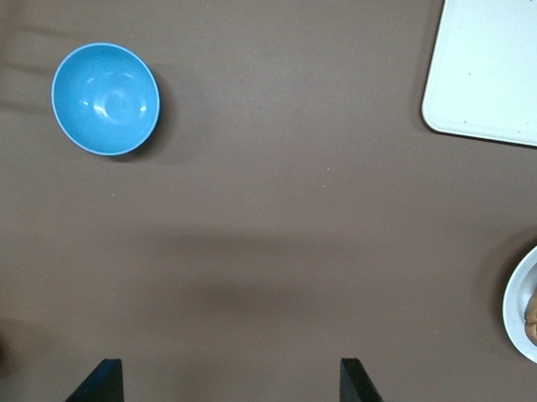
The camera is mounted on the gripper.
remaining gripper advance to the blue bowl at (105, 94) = 347mm.
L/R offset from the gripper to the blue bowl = 192mm to the left.
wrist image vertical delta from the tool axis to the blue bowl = 210mm up.
